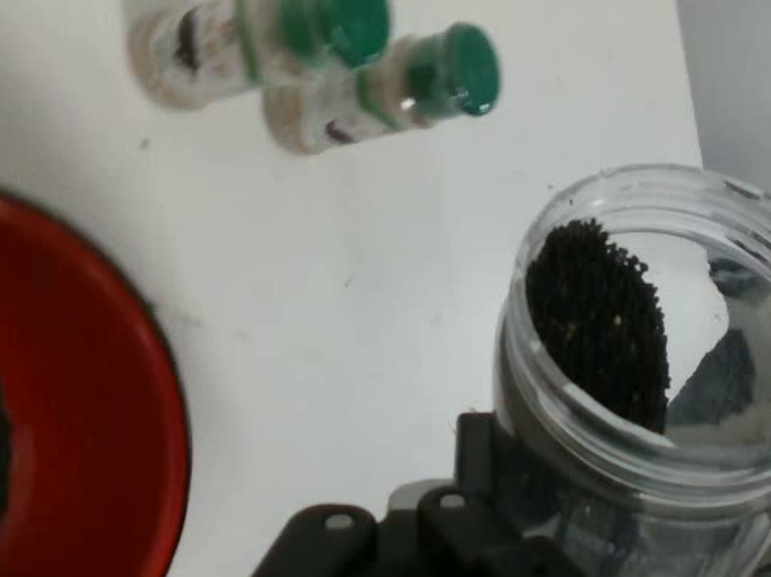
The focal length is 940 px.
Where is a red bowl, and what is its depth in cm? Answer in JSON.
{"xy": [78, 555], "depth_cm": 30.3}
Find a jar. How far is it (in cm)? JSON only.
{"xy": [436, 77], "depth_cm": 36.8}
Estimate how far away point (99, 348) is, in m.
0.301
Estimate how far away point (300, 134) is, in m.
0.416
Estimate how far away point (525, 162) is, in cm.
59.2
